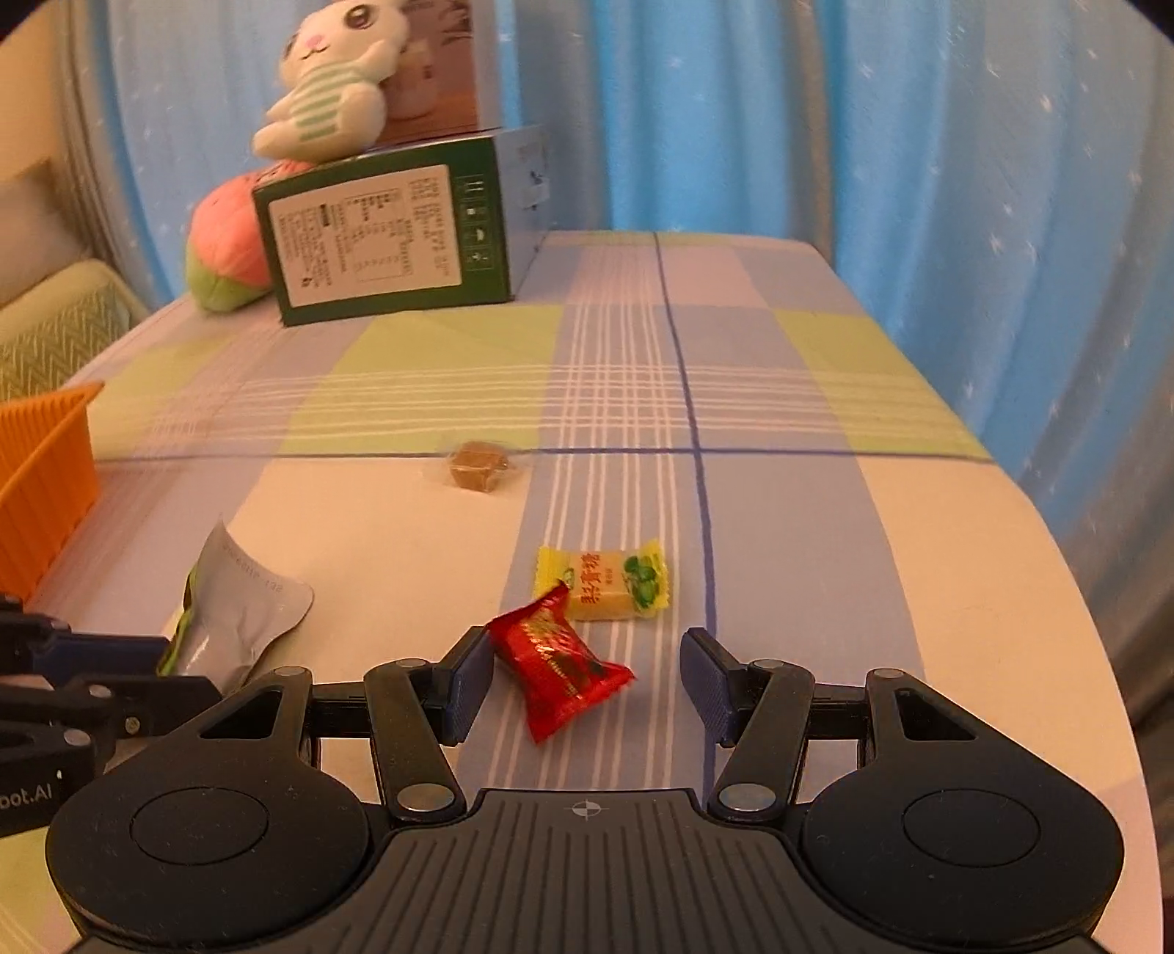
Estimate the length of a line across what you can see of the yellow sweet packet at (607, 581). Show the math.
Actual span: about 4.6 cm
Opposite edges: (534, 585), (669, 578)
Span in pixels = sqrt((669 - 534)^2 + (585 - 578)^2) = 135 px
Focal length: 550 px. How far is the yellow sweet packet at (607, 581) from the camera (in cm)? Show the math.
Distance from the camera = focal length * actual span / span in pixels = 550 * 4.6 / 135 = 18.7 cm
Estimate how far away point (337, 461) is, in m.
0.256
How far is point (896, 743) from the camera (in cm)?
6.3
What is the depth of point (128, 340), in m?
0.460
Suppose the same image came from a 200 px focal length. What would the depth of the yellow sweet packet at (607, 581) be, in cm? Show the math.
Distance from the camera = focal length * actual span / span in pixels = 200 * 4.6 / 135 = 6.8 cm
